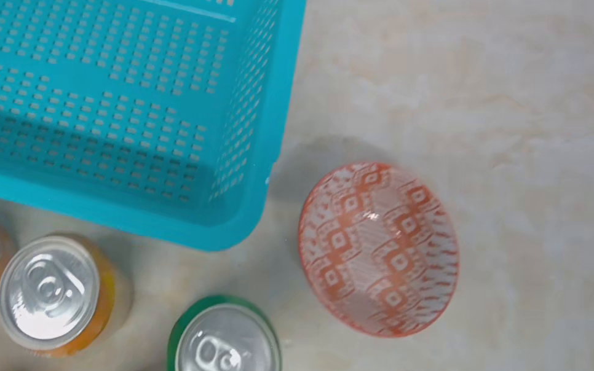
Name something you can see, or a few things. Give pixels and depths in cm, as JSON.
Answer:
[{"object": "back-row green can", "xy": [224, 362], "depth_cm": 22.0}]

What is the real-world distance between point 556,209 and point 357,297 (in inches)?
8.19

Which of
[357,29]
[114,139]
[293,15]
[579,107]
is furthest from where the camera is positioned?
[579,107]

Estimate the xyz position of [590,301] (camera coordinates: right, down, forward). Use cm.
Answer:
(23.5, 8.7, 41.7)

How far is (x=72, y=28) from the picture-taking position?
1.138 ft

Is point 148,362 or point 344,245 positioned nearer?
point 148,362

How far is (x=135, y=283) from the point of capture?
317mm

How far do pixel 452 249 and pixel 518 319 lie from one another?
10.9 cm

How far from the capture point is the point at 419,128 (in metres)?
0.416

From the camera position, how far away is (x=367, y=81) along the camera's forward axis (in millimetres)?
415

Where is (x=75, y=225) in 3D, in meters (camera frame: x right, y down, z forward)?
(-0.183, 0.032, 0.313)

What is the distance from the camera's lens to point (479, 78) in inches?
17.61

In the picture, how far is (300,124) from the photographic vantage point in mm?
387

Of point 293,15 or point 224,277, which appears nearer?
point 293,15

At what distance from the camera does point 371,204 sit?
14.30 inches

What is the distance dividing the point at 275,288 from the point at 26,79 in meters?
0.278

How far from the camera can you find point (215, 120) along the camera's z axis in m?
0.362

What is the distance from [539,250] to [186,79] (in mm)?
338
